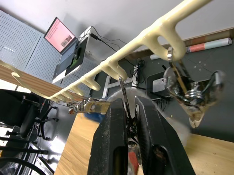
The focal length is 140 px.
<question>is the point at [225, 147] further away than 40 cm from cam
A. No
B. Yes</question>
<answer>A</answer>
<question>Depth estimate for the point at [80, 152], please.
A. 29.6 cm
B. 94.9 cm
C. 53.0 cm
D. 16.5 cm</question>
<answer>C</answer>
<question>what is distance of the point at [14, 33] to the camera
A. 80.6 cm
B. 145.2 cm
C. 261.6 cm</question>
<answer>B</answer>
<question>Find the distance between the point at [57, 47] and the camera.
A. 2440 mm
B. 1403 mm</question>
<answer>B</answer>
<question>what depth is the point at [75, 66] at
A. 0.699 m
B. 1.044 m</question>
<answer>B</answer>
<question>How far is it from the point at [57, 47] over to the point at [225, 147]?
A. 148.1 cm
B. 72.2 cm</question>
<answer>A</answer>
